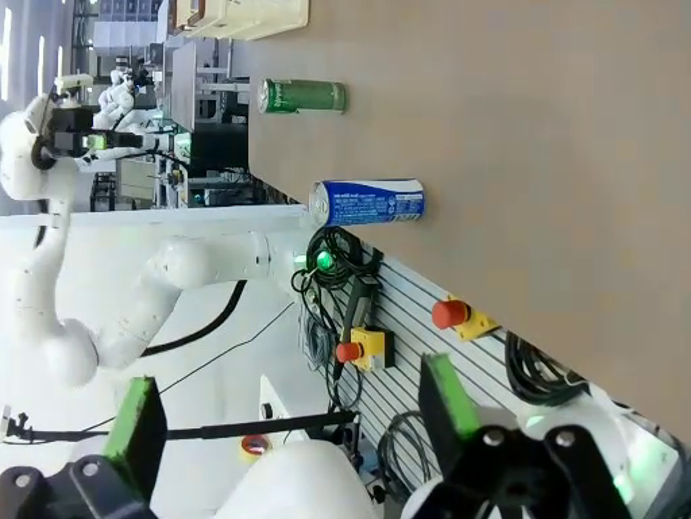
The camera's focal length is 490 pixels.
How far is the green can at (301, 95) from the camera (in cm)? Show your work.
True size ≈ 13.6 cm
Edges: (259, 95), (346, 95)
Apparent size = 346 − 259 = 87 px
Depth = focal length × true size ÷ apparent size = 490 × 13.6 ÷ 87 = 76.6 cm
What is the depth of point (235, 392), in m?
2.080
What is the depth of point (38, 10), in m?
4.326
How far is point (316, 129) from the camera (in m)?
0.861
